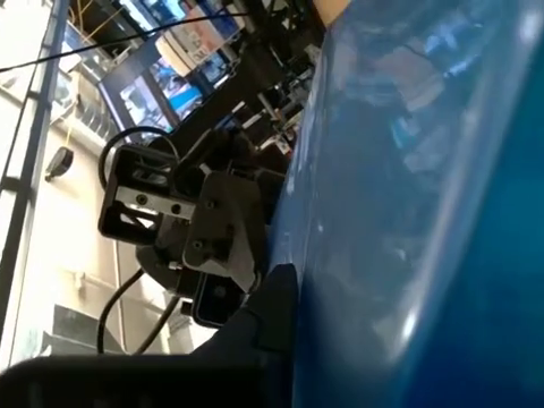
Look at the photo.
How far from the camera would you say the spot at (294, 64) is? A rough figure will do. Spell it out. sixty-seven centimetres
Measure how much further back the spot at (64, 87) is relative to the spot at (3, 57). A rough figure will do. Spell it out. seventy-one centimetres
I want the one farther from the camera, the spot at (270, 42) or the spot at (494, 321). the spot at (270, 42)
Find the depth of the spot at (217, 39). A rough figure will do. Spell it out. ninety-one centimetres
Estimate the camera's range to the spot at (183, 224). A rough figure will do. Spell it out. twenty-three centimetres
